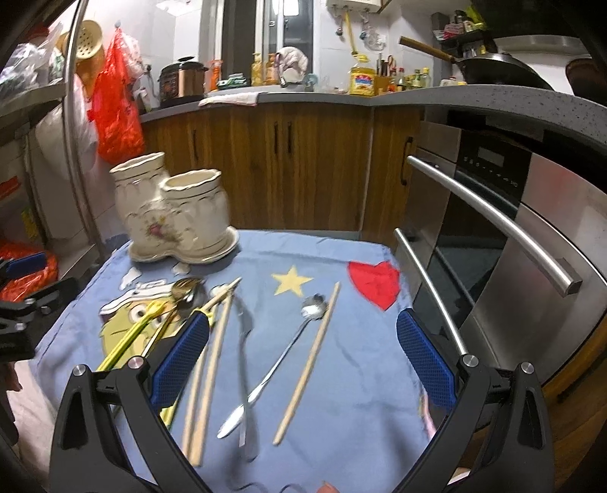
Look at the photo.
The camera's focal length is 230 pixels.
Input: nearer the camera? point x=255, y=283 or point x=186, y=317
Output: point x=186, y=317
Input: Roughly how far is point x=203, y=295 from the ceramic holder at x=173, y=216 in the actual scene (mm)? Roughly is fine. Just the number.
Output: 101
Input: Measure how far point x=280, y=170 and the steel oven handle at x=489, y=216 are from each other. Give it in mm. Roughly is fine. Just the number.
Output: 953
Input: Does the ceramic holder at x=173, y=216 lie beyond 200 millimetres of the camera?
Output: Yes
Input: distance camera the steel oven handle at x=489, y=216
Give it in mm. Roughly is fine. Just the number.
Output: 242
